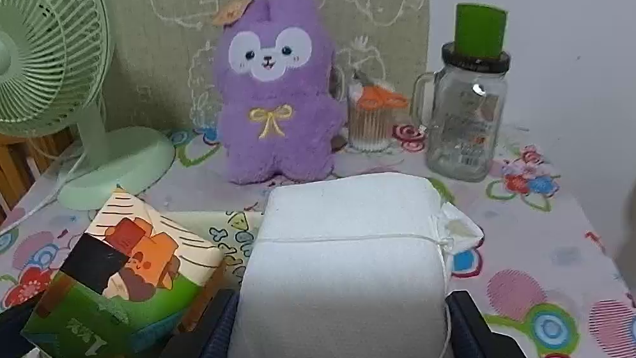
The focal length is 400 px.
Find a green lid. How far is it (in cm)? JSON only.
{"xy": [479, 23], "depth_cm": 33.5}
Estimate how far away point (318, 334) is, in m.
0.104
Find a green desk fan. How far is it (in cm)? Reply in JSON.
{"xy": [24, 35], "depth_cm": 23.4}
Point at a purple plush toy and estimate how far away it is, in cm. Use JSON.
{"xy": [280, 118], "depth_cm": 39.3}
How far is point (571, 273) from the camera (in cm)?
31.2
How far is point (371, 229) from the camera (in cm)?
13.0
